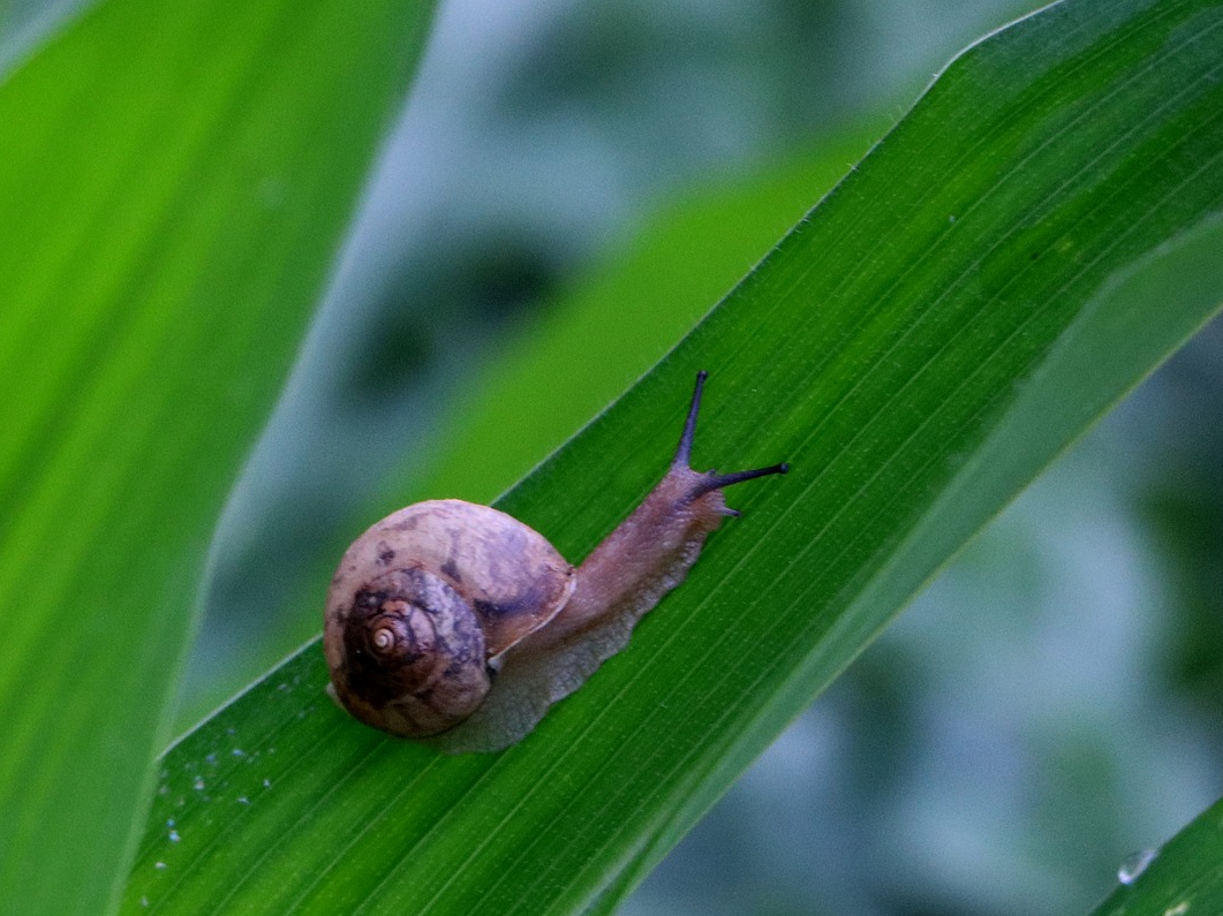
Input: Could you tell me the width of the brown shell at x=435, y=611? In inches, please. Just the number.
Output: 0.7
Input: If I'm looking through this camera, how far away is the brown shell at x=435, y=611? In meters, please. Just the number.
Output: 0.128
